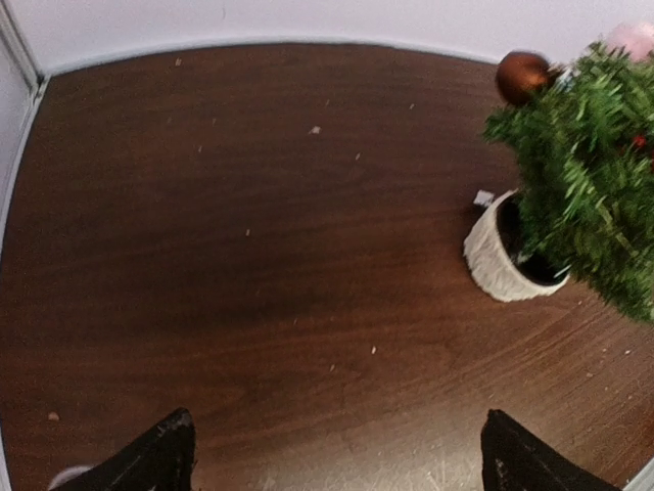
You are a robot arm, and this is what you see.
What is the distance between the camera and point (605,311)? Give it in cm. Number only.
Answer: 36.1
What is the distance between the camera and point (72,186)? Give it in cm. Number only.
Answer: 28.4
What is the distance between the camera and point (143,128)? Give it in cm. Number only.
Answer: 32.4
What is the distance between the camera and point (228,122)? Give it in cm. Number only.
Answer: 34.7
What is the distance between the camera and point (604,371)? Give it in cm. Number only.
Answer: 32.8
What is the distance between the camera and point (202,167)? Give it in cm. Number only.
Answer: 32.1
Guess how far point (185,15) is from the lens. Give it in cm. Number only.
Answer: 36.2
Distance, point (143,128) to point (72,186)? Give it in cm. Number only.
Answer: 10.2
